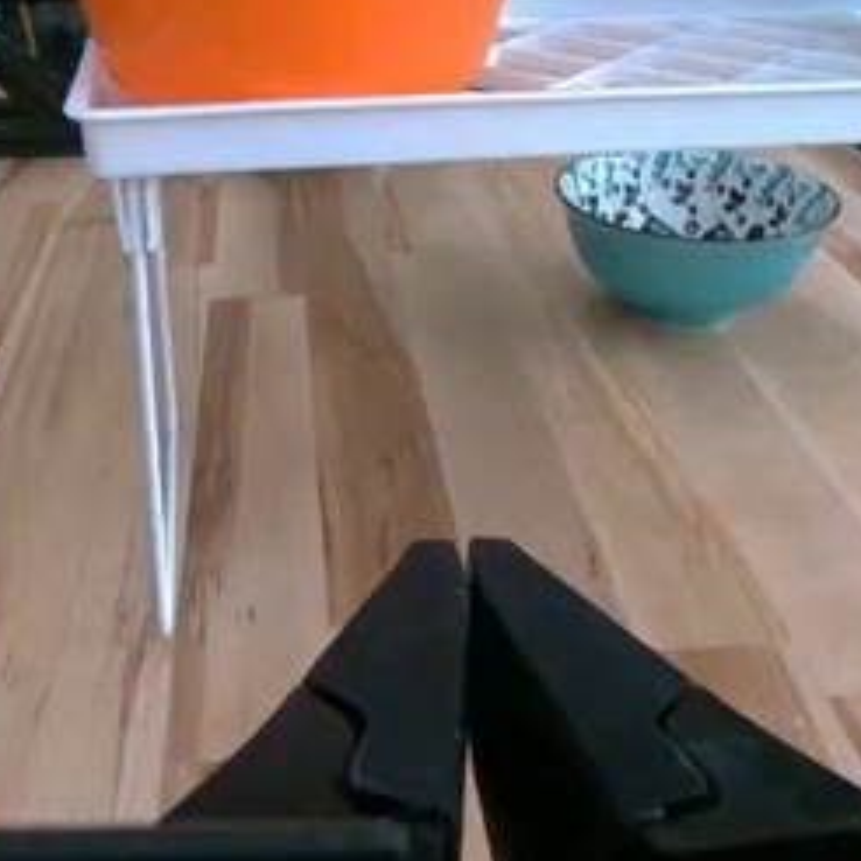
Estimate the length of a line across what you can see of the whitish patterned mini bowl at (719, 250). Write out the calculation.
True size ≈ 9.9 cm
Opposite edges: (572, 238), (820, 238)
Apparent size = 820 - 572 = 248 px
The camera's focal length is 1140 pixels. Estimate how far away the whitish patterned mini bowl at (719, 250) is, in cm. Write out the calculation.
Depth = focal length × true size / apparent size = 1140 × 9.9 / 248 = 45.5 cm
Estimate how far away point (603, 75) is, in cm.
31.2
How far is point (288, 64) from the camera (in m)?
0.270
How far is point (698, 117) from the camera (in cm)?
27.2
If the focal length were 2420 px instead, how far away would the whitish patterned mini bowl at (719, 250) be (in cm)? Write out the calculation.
Depth = focal length × true size / apparent size = 2420 × 9.9 / 248 = 96.6 cm
